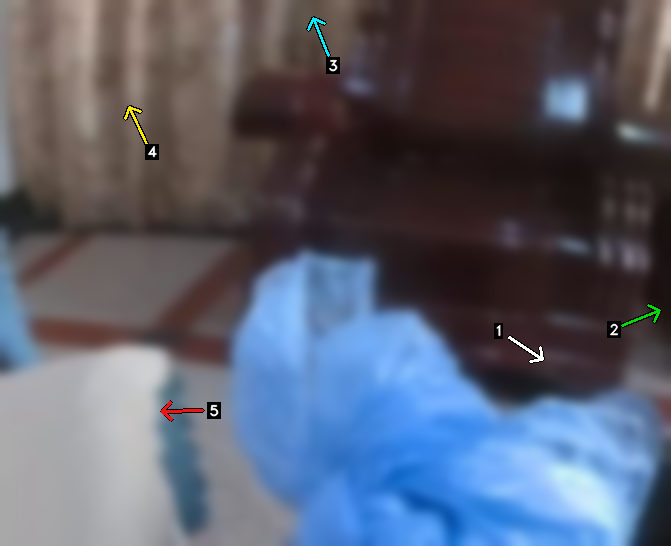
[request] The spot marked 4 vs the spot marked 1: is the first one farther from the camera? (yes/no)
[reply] yes
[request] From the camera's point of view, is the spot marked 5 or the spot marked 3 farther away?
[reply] spot marked 3
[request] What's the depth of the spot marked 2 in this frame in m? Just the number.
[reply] 1.46
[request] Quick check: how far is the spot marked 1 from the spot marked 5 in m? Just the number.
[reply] 0.83
